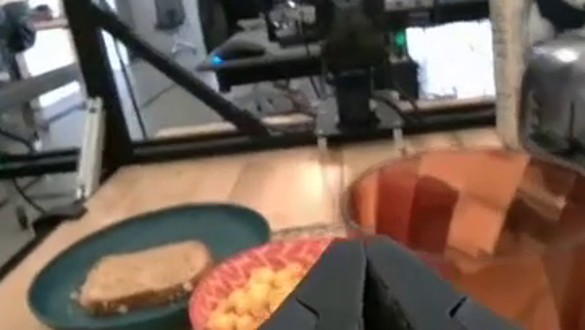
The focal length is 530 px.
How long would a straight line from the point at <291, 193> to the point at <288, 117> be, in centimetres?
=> 27.0 centimetres
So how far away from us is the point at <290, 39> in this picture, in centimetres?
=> 58.6 centimetres
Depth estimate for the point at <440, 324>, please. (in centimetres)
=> 6.6 centimetres
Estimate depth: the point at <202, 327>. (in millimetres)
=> 301 millimetres
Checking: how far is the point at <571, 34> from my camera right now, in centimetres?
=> 32.0 centimetres
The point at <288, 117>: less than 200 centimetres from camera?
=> Yep
